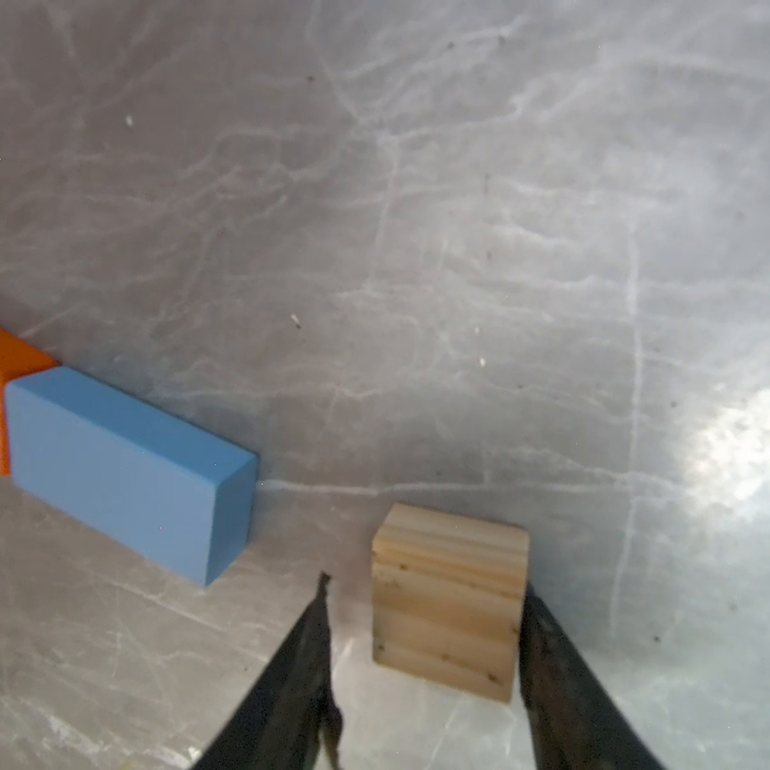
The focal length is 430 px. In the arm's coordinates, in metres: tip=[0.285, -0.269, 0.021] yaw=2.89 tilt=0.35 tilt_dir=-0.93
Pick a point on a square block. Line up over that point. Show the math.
Square block: at (448, 600)
Going straight down, the gripper lands at: (429, 622)
Error right in the picture: about 0.005 m
Error up in the picture: about 0.012 m
Picture right, in the arm's axes = (cos(yaw), sin(yaw)) = (cos(2.89), sin(2.89)) = (-0.969, 0.249)
Picture up, in the arm's axes = (-sin(yaw), cos(yaw)) = (-0.249, -0.969)
Move = error right * picture right + error up * picture up = 0.005 * (-0.969, 0.249) + 0.012 * (-0.249, -0.969) = (-0.008, -0.010) m
New position = tip + move = (0.285, -0.269) + (-0.008, -0.010) = (0.277, -0.279) m
Distance to move = sqrt((-0.008)^2 + (-0.010)^2) = 0.013 m
Lined up already (within 0.02 m)? 0.013 < 0.02, so yes
